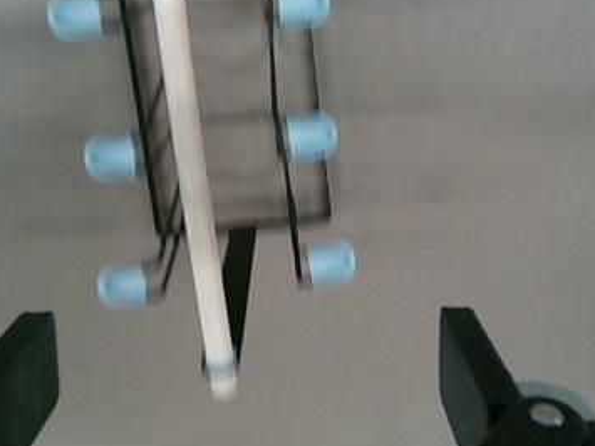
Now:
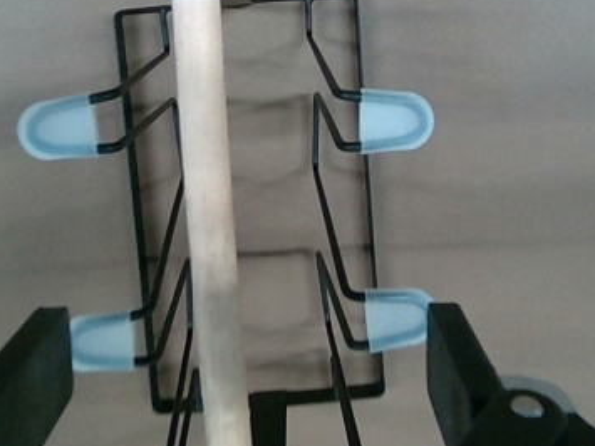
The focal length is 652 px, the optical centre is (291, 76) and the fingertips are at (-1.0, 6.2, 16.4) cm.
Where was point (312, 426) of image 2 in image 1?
[277, 247]
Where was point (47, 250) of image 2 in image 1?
[68, 115]
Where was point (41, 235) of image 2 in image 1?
[62, 104]
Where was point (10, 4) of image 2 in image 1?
out of view
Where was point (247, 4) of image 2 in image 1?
out of view
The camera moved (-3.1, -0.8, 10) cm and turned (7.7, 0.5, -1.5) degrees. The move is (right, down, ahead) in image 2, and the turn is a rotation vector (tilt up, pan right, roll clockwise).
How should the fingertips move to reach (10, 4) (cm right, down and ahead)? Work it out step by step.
Match in image 1: out of view, so can't triangulate
Estimated depth ≈ 35.4 cm
Right of the camera = (x - centre x) * depth / focal length = (10 - 291) * 35.4 / 652 = -15.3 cm
Down from the camera = (y - centre y) * depth / focal length = (4 - 76) * 35.4 / 652 = -3.9 cm
Offset = (right, down, depth) - fingertips = (-15.3, -3.9, 35.4) - (-1.0, 6.2, 16.4) = (-14.3, -10.1, 19.0) cm
Would the fingertips close on that exact spot? no
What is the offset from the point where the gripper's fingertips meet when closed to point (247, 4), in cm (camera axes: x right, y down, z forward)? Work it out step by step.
Match in image 1: out of view, so can't triangulate
Estimated depth ≈ 32.5 cm
Right of the camera = (x - centre x) * depth / focal length = (247 - 291) * 32.5 / 652 = -2.2 cm
Down from the camera = (y - centre y) * depth / focal length = (4 - 76) * 32.5 / 652 = -3.6 cm
Offset = (right, down, depth) - fingertips = (-2.2, -3.6, 32.5) - (-1.0, 6.2, 16.4) = (-1.2, -9.8, 16.1) cm
Would the fingertips close on that exact spot? no
